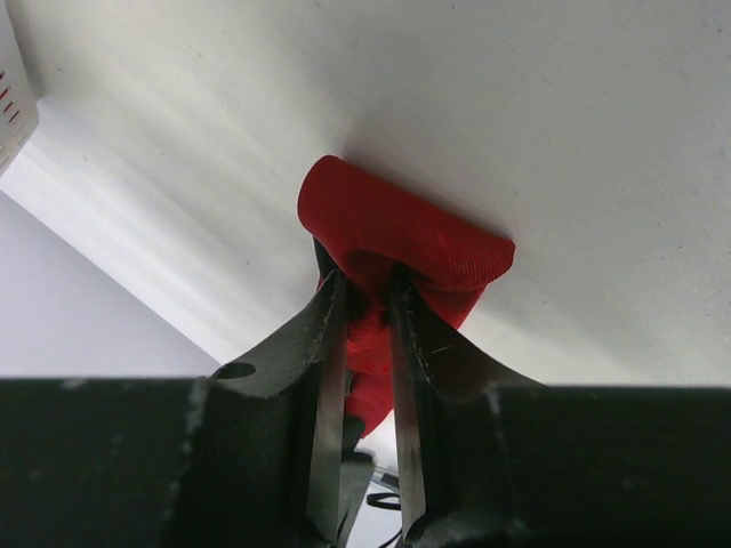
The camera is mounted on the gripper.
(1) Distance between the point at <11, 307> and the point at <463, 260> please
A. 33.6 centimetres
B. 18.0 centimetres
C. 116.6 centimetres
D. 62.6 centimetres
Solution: D
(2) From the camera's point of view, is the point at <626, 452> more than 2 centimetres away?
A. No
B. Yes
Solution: B
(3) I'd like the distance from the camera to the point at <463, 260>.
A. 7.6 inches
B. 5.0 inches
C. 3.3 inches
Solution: B
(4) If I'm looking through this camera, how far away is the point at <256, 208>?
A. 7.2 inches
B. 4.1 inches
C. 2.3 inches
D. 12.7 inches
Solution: A
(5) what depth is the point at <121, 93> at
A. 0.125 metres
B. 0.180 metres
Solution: B
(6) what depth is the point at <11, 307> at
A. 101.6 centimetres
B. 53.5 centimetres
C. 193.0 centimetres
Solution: B
